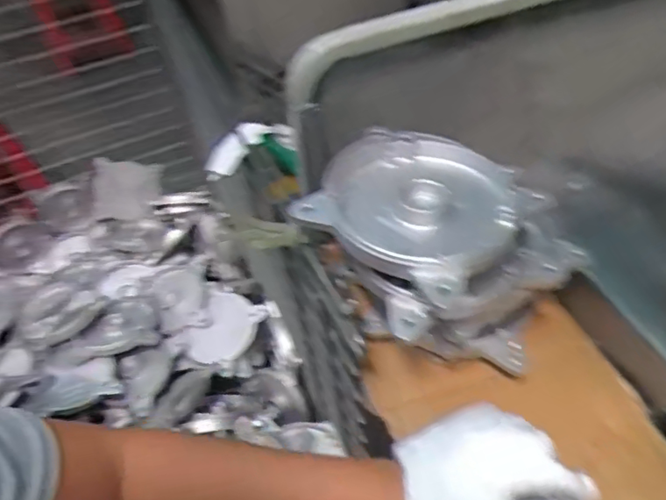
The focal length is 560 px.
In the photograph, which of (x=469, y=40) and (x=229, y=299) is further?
(x=229, y=299)

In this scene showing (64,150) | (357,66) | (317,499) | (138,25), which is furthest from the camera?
(64,150)

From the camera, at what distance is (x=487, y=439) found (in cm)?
39.1

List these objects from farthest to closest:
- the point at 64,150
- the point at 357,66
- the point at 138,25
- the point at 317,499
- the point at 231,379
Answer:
the point at 64,150
the point at 138,25
the point at 231,379
the point at 357,66
the point at 317,499

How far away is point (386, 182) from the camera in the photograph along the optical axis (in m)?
0.449

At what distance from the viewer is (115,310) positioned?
3.361ft

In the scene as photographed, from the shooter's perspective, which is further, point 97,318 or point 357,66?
point 97,318

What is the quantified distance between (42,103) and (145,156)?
0.234 metres

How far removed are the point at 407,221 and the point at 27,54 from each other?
3.245ft

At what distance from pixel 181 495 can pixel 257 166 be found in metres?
0.374

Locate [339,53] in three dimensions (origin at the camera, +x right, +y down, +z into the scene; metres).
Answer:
(0.005, -0.163, 0.465)

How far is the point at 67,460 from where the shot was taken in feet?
1.199

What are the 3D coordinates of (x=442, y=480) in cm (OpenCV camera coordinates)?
(7.7, 16.1, 39.2)

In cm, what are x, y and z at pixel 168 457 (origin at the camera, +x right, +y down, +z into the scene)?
(-11.4, 14.4, 39.0)

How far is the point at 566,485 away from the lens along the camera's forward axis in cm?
38.8

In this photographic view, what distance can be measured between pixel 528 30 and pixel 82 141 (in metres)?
1.009

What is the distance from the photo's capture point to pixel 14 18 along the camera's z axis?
1024 millimetres

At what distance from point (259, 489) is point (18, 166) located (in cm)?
110.8

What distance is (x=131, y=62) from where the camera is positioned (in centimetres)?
117.1

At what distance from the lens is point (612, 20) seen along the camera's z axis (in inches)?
22.75

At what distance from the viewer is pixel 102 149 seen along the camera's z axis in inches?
49.06

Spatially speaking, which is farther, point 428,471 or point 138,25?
point 138,25

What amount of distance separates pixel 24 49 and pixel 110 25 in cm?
17.2
